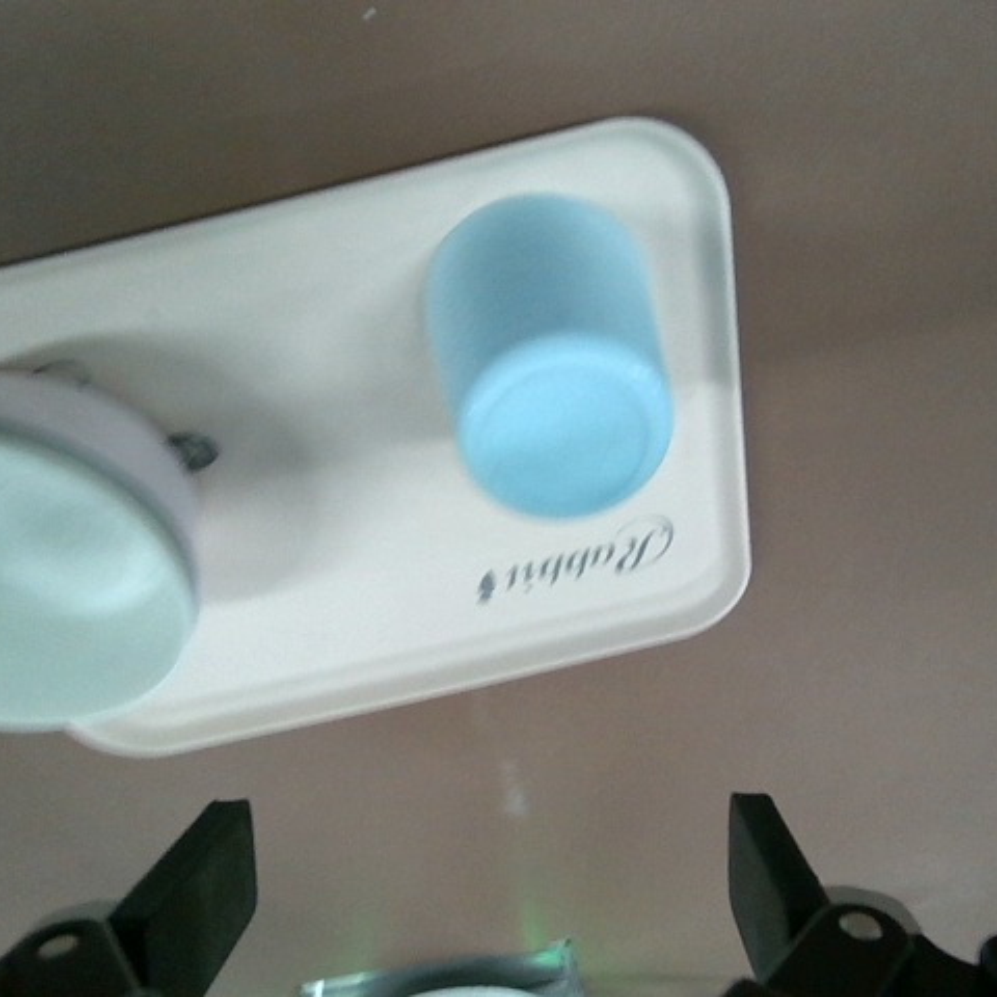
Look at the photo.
(1) Is the closest approach of the TCP's axis to the light blue cup within 4.6 centimeters? Answer yes or no.
Solution: No.
